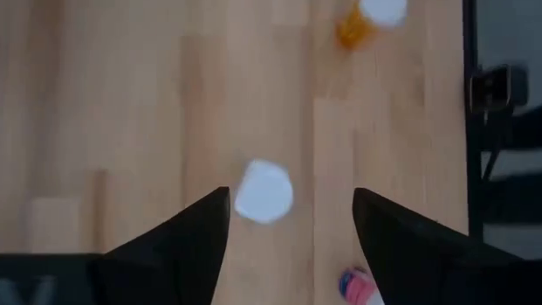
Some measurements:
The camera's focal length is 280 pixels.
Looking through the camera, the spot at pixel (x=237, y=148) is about 11.8 in away.
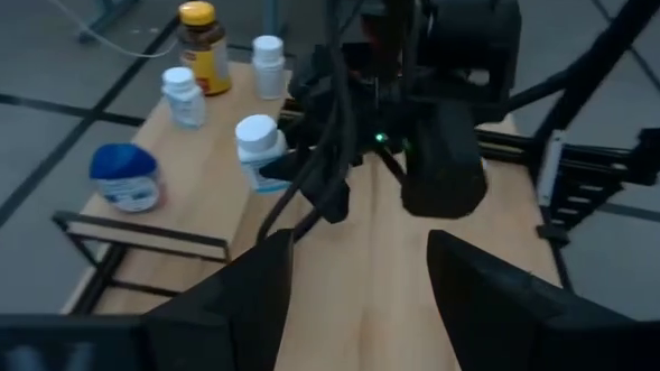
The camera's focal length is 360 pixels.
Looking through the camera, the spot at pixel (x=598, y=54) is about 23.3 in away.
